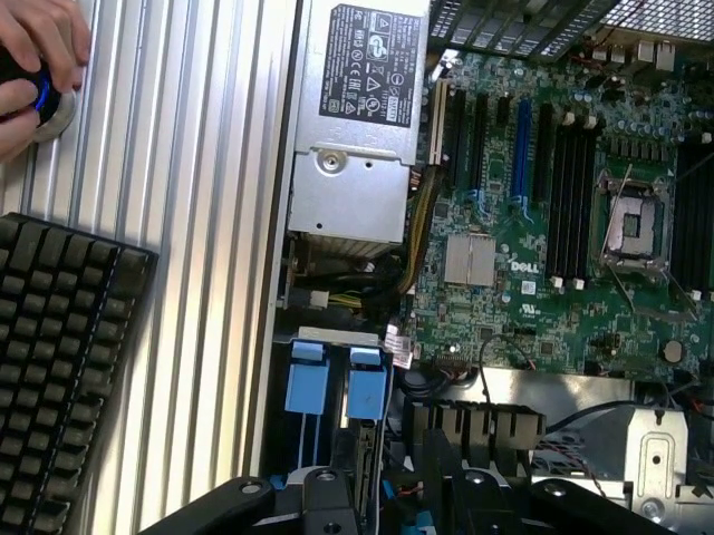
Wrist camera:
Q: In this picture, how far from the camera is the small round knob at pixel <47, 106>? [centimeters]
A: 35.5 cm.
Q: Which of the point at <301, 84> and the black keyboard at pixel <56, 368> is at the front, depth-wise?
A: The point at <301, 84>.
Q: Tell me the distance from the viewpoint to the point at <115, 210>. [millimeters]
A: 381 mm.
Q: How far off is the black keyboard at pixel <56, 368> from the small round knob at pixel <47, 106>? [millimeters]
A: 212 mm.
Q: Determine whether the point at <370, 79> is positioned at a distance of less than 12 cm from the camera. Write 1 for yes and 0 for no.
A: 0
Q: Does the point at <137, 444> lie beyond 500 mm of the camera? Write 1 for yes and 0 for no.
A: 0
